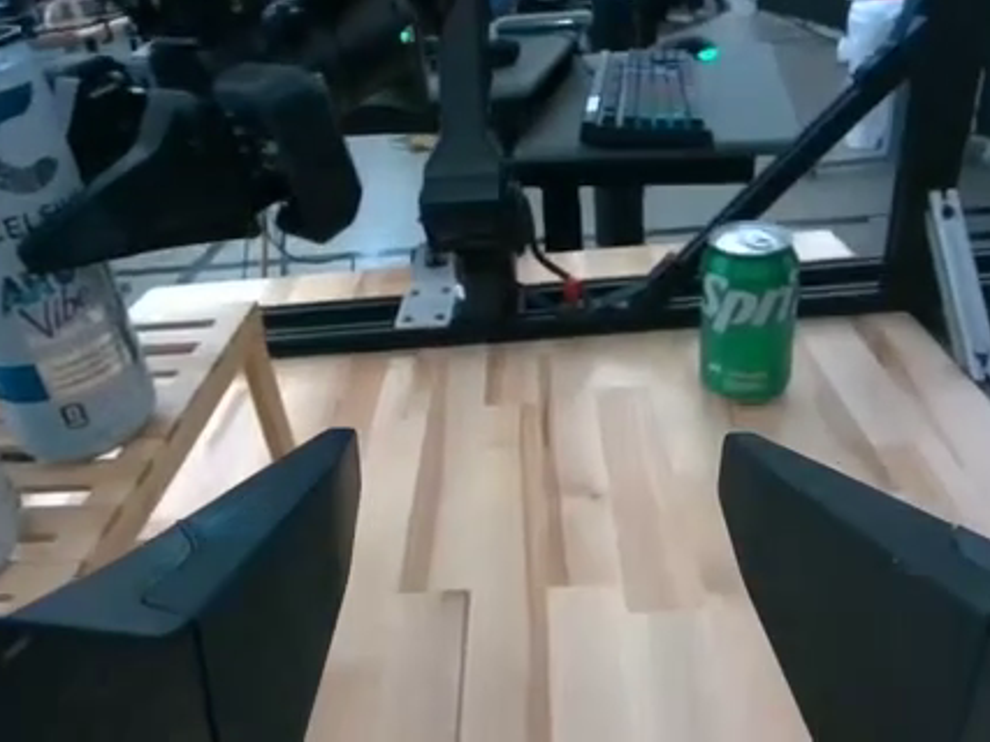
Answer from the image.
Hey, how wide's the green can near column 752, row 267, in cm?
6.1 cm
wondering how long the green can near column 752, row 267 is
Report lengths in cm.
13.0 cm
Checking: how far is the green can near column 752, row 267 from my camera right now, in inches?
19.8 in
